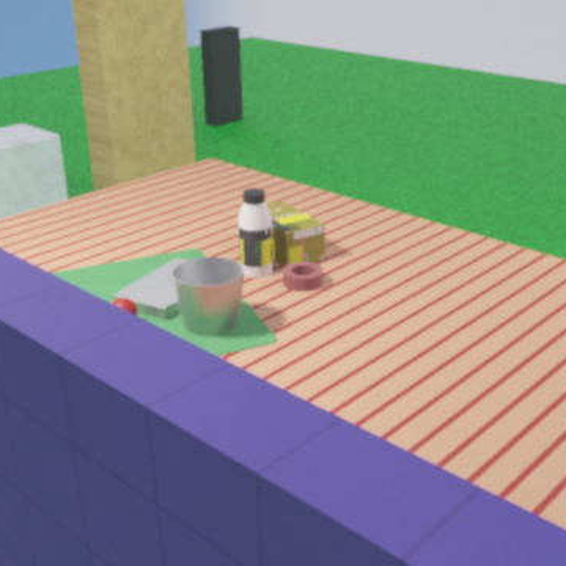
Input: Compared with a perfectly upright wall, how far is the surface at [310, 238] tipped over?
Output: Roughly 1 deg
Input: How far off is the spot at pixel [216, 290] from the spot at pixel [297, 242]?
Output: Roughly 230 mm
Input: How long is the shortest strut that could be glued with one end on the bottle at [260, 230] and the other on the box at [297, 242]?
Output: Roughly 16 mm
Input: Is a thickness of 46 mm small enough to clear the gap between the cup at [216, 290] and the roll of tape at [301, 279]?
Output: Yep
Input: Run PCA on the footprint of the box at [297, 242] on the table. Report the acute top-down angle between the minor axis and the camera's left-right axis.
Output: Roughly 29 deg
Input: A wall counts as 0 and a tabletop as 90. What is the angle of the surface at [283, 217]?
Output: Roughly 90 deg
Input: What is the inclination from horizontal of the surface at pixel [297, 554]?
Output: Roughly 90 deg
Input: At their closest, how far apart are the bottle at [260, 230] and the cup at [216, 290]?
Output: Roughly 99 mm
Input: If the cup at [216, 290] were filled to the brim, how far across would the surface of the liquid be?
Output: Roughly 82 mm
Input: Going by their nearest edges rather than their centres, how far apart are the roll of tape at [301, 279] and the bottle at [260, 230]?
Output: Roughly 28 mm
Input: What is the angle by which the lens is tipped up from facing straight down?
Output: Roughly 65 deg
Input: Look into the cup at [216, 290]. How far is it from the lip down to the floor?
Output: Roughly 61 mm
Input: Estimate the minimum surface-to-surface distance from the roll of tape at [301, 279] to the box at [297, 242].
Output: Roughly 22 mm
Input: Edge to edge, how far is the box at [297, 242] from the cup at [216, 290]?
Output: Roughly 141 mm
